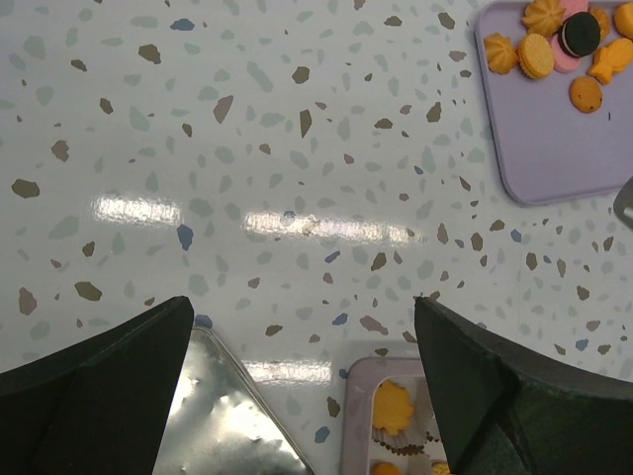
measured depth of the purple tray near column 554, row 148:
0.425 metres
depth of pixel column 270, row 384:
0.335 metres
the cookies near column 554, row 41 depth from viewpoint:
0.423 metres
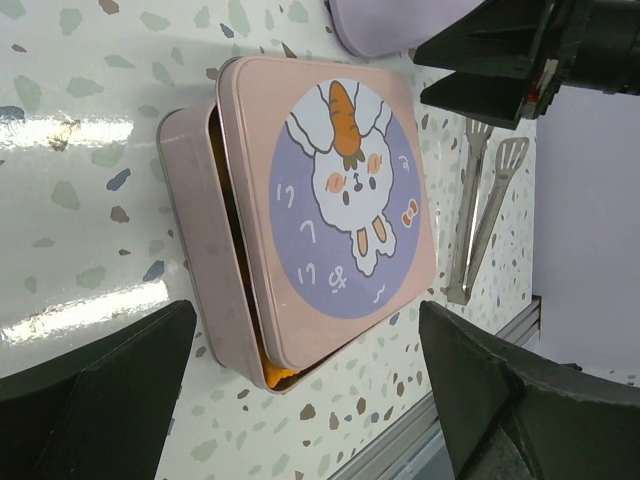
measured depth of the orange cookie near column 278, row 376:
0.240 metres
depth of pixel column 117, row 112:
0.216 metres
pixel column 49, row 312 depth from viewpoint:
0.201 metres
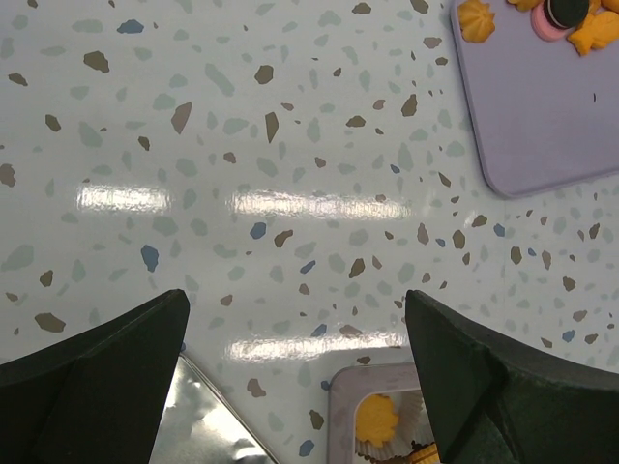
measured depth of the pleated paper cup near column 360, row 448:
0.313 metres
depth of the pink cookie near column 548, row 29:
0.391 metres
pixel column 542, row 230 depth from viewpoint:
0.399 metres
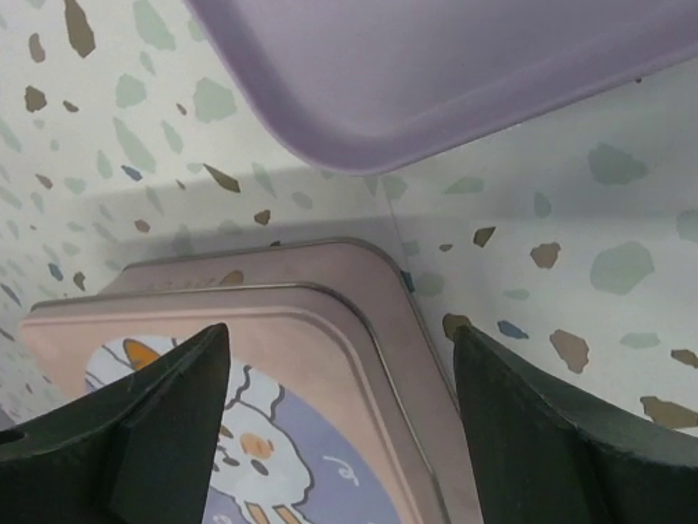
measured depth of pixel column 353, row 492:
0.199 metres
depth of pixel column 141, row 180:
0.247 metres
the lid near column 307, row 432 depth from viewpoint:
0.191 metres
